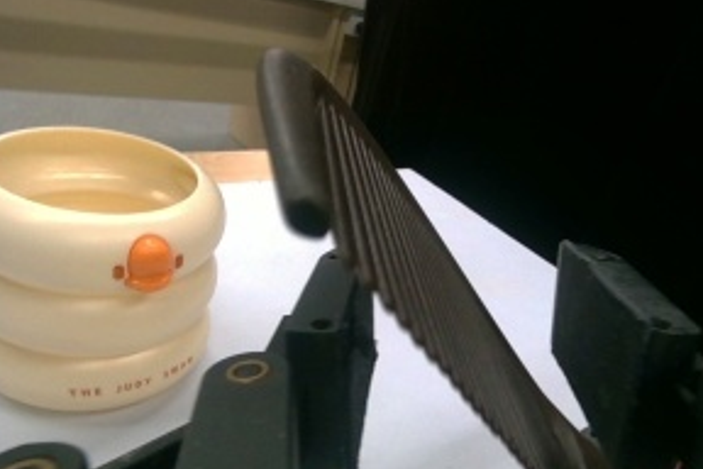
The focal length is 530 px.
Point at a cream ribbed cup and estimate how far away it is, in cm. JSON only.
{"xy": [47, 260], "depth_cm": 18.6}
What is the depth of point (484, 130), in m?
1.347
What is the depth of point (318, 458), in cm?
8.2
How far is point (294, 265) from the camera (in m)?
0.384
